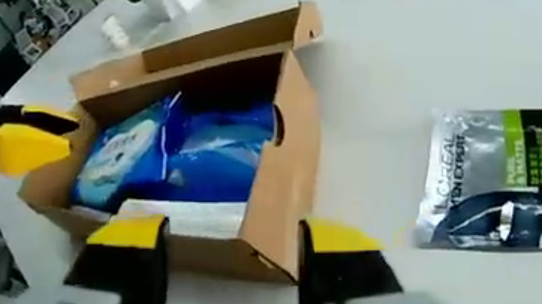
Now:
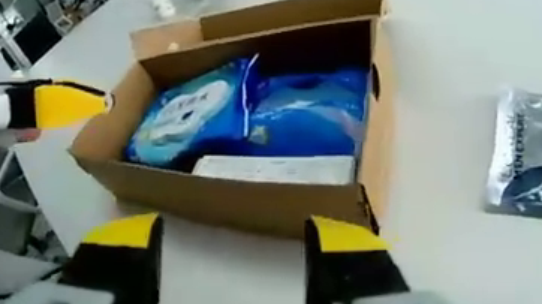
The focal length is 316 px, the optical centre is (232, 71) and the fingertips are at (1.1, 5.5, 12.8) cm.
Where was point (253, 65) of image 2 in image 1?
[175, 104]
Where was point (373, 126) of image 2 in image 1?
[269, 172]
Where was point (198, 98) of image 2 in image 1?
[129, 138]
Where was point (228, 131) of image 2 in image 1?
[149, 173]
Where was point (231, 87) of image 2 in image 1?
[156, 127]
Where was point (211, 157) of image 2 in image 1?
[133, 201]
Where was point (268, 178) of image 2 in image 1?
[180, 225]
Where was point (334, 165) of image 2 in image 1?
[236, 212]
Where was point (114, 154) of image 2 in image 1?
[60, 196]
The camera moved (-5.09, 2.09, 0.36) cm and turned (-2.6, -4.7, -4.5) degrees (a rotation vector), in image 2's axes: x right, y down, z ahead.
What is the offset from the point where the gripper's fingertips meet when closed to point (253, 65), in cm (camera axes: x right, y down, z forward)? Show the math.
Same point in image 1: (175, 104)
Lens distortion: small
Without the rotation = (175, 104) rotated by (2.6, 4.7, 4.5) degrees = (200, 86)
Parallax in x = 200 - 253 = -53 px
Pixels from centre = 200 - 232 = -32 px
Depth = (focal length * move right - pixels from centre * move ahead) / parallax = (316 * (-5.09) - (-32) * 0.36) / (-53) = (-1608.44 - (-11.52)) / (-53) = -1596.92 / (-53) = 30.1 cm
Right of the camera = (x - centre x) * depth / focal length = (253 - 232) * 30.1 / 316 = 2.0 cm
Down from the camera = (y - centre y) * depth / focal length = (65 - 71) * 30.1 / 316 = -0.6 cm
Offset = (right, down, depth) - fingertips = (2.0, -0.6, 30.1) - (1.1, 5.5, 12.8) = (0.9, -6.1, 17.3) cm
Would the fingertips close on that exact spot? no
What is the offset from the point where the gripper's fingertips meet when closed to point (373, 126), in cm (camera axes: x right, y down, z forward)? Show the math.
Same point in image 1: (269, 172)
Lens distortion: too large to triangulate
Depth by eye ≈ 16.5 cm
Right of the camera ≈ 8.0 cm
Down from the camera ≈ 3.1 cm
Offset = (right, down, depth) - fingertips = (8.0, 3.1, 16.5) - (1.1, 5.5, 12.8) = (6.9, -2.4, 3.7) cm
Would the fingertips close on that exact spot? no
